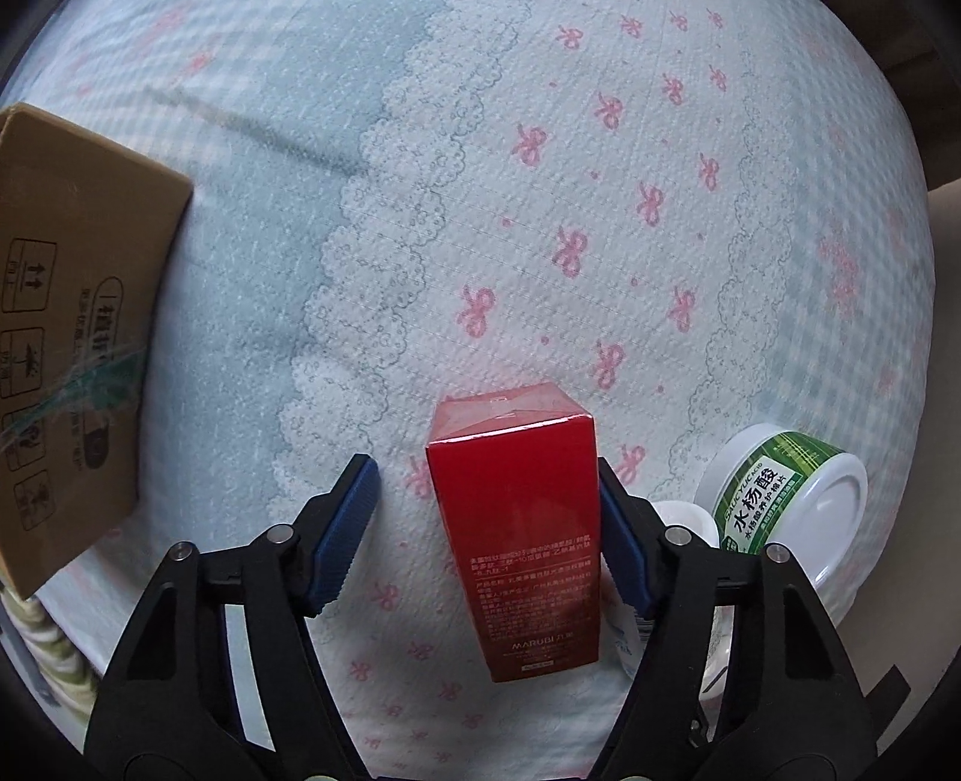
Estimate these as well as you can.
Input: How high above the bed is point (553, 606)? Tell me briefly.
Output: Point (553, 606) is 3.7 centimeters above the bed.
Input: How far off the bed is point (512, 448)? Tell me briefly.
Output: Measured up from the bed, point (512, 448) is at 3.8 centimeters.
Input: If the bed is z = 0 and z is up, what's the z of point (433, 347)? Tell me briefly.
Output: Relative to the bed, the height of point (433, 347) is 0.0 centimeters.
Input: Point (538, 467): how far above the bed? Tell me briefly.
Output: Measured up from the bed, point (538, 467) is at 3.8 centimeters.
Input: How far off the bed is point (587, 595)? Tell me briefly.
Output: Measured up from the bed, point (587, 595) is at 3.7 centimeters.
